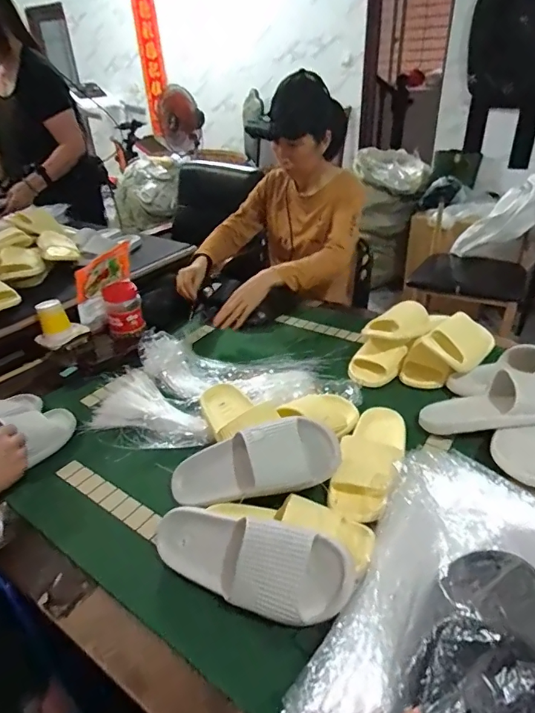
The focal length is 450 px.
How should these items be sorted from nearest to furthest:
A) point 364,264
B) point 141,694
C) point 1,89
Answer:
point 141,694, point 364,264, point 1,89

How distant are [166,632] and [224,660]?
81mm

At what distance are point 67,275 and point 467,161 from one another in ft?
6.316

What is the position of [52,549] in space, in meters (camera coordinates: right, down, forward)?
(-0.304, 0.272, 0.641)

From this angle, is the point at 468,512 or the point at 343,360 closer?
the point at 468,512

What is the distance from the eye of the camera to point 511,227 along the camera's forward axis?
5.748 ft

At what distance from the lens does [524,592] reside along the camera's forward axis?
18.26 inches

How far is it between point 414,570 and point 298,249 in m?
0.997

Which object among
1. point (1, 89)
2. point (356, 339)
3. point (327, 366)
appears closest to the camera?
point (327, 366)

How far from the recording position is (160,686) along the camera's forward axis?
501mm

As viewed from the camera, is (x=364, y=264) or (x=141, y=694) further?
(x=364, y=264)

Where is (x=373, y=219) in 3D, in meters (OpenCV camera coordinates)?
(0.561, -0.728, 2.411)

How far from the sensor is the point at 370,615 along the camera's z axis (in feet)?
1.619

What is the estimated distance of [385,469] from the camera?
665 millimetres

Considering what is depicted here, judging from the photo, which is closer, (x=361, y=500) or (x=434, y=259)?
(x=361, y=500)

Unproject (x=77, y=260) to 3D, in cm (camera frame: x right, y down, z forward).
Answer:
(-52.6, -26.6, 125.7)

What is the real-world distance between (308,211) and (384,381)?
63.2 cm

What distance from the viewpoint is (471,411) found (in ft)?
2.511

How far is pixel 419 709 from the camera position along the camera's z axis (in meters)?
0.413

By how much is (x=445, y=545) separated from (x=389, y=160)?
228.1 centimetres

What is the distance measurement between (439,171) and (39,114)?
72.22 inches

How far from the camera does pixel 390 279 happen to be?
2.322 meters

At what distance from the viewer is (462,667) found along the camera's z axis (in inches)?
16.45
